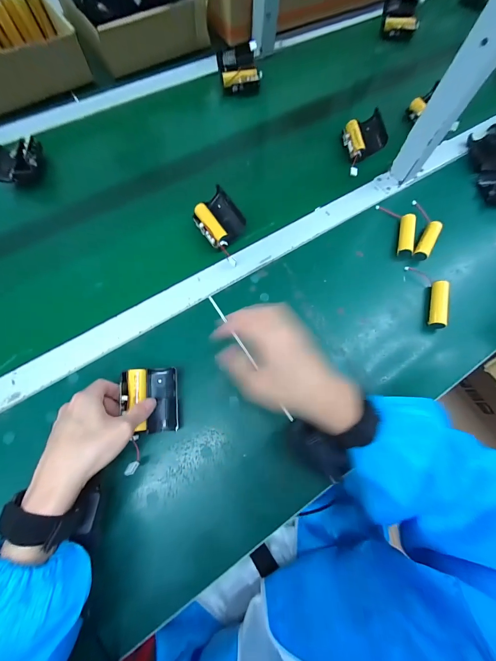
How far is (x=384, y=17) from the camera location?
0.645m

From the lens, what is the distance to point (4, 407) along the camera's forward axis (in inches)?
13.37

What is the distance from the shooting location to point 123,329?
0.380 m

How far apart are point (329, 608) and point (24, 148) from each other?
724 millimetres

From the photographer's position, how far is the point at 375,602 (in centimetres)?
23.8

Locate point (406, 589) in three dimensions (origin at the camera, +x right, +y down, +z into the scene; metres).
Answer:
(0.139, 0.227, 0.237)

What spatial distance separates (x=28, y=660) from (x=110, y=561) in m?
0.108

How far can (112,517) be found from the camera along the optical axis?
0.303 metres

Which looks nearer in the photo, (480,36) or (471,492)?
(471,492)

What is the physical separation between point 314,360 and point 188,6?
73.4 cm

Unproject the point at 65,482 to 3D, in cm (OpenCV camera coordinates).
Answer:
(-15.2, 12.7, 22.5)

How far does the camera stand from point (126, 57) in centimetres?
53.0

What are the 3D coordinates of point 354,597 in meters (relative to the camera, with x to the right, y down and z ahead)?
(0.098, 0.247, 0.250)

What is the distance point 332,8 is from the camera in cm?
77.0

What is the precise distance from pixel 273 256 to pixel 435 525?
370mm

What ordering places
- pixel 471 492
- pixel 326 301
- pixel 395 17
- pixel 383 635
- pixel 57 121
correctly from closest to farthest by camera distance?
pixel 383 635 → pixel 471 492 → pixel 326 301 → pixel 57 121 → pixel 395 17

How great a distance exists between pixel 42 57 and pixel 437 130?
664 mm

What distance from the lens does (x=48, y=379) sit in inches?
13.87

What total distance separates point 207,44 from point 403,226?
59.1 cm

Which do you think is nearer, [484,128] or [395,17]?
[484,128]

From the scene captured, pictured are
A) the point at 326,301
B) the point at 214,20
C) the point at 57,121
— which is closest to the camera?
the point at 326,301

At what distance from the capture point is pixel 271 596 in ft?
0.902

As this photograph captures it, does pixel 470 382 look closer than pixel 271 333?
No
